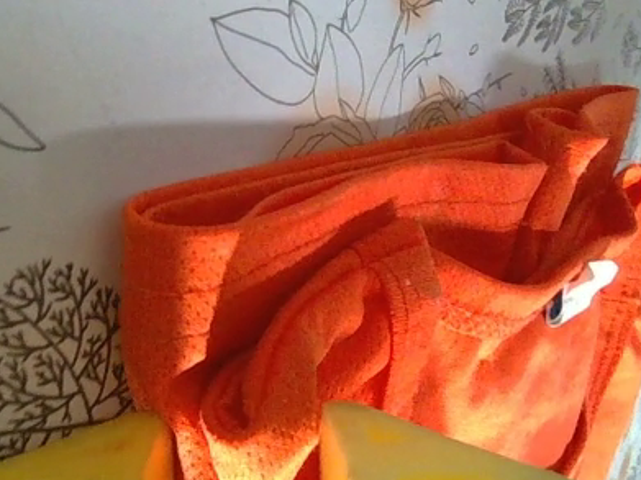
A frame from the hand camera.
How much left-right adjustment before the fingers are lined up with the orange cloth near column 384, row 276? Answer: 0.9 inches right
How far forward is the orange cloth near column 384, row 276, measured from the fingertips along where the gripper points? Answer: Around 0.7 inches
